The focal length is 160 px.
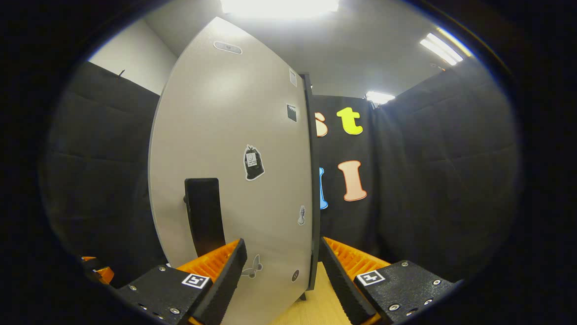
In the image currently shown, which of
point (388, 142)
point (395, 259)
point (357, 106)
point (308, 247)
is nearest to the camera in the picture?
point (308, 247)

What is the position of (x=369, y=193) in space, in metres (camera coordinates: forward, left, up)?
(0.905, -0.530, -0.222)

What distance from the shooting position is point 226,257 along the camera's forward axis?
10.6 cm

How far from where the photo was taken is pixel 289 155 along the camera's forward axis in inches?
11.85

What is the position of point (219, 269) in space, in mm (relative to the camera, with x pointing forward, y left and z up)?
(85, 52, -93)

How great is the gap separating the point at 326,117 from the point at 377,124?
0.41m

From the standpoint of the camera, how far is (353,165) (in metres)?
0.97

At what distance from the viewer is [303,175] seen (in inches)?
13.40

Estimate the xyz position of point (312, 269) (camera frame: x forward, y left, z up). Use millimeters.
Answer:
(328, -71, -328)

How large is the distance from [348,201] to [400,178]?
389 mm

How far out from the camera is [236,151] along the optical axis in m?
0.19

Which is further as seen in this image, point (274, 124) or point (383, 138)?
point (383, 138)

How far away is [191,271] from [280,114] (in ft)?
0.98

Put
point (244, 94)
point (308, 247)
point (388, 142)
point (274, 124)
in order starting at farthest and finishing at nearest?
point (388, 142)
point (308, 247)
point (274, 124)
point (244, 94)

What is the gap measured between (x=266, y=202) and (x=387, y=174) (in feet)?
3.14

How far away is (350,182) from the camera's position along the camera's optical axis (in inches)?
36.63

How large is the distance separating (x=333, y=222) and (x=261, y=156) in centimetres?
81.6

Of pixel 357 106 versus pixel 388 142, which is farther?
pixel 357 106

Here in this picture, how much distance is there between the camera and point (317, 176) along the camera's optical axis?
369 mm

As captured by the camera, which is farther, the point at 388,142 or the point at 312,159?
the point at 388,142

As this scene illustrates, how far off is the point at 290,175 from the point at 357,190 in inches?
30.50

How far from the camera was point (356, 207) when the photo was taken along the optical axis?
880 mm

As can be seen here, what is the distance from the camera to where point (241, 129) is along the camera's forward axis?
20.3cm
